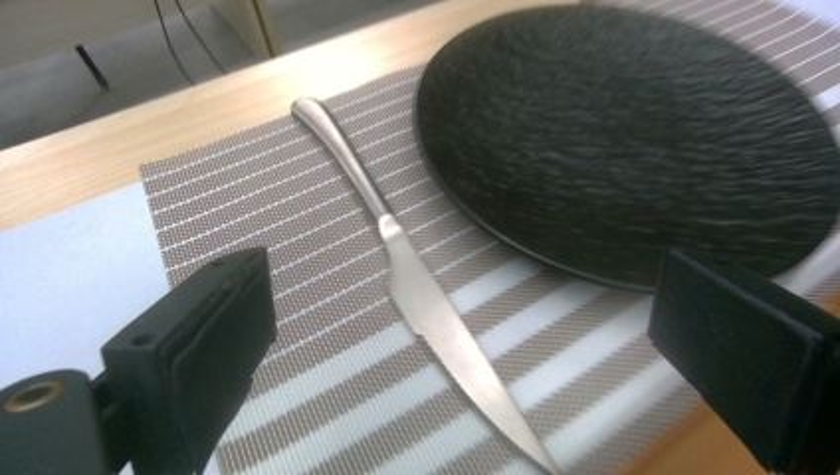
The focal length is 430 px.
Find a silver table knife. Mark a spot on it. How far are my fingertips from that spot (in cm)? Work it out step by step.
Where the fingertips would meet: at (456, 266), depth ≈ 11.4 cm
Silver table knife: at (426, 297), depth ≈ 18.7 cm
Ahead = object depth - fingertip depth = 18.7 - 11.4 = 7.3 cm
Right of the fingertips ≈ -0.7 cm
Down from the fingertips ≈ 1.9 cm
Straight-line distance = sqrt(ahead^2 + right^2 + down^2) = sqrt(7.3^2 + (-0.7)^2 + 1.9^2) = 7.6 cm
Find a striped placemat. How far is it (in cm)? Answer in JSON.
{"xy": [319, 386], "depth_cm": 16.6}
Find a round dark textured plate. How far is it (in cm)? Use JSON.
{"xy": [636, 139], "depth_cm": 22.4}
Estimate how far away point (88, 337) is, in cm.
17.9
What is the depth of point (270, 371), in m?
0.170
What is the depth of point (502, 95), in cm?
23.9
